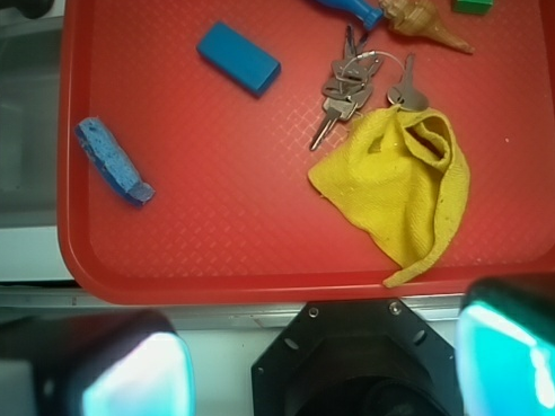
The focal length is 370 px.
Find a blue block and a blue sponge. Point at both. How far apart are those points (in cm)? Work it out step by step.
Blue block: at (223, 46), depth ≈ 28.2 cm
Blue sponge: at (98, 142), depth ≈ 26.6 cm
Offset across the image ≈ 11.6 cm
Depth offset = 28.2 - 26.6 = 1.6 cm
Straight-line distance = √(offset across the image² + depth offset²) = √(11.6² + 1.6²) = 11.7 cm
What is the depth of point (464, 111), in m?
0.296
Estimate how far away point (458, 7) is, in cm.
29.5
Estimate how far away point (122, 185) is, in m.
0.264
